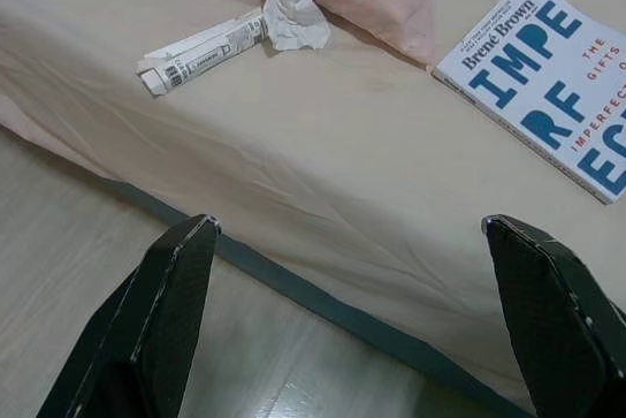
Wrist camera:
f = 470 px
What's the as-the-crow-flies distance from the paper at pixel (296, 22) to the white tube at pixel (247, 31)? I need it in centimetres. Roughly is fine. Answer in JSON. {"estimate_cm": 5}
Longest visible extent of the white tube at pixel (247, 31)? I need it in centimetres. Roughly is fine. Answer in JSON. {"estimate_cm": 13}
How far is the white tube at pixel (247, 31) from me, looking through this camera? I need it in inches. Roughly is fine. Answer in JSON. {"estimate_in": 18}
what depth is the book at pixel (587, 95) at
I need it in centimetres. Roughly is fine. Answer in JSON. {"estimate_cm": 45}
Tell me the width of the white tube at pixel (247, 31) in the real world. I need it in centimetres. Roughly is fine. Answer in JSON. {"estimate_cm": 3}
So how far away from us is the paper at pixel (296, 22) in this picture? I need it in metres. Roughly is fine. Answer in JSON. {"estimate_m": 0.46}
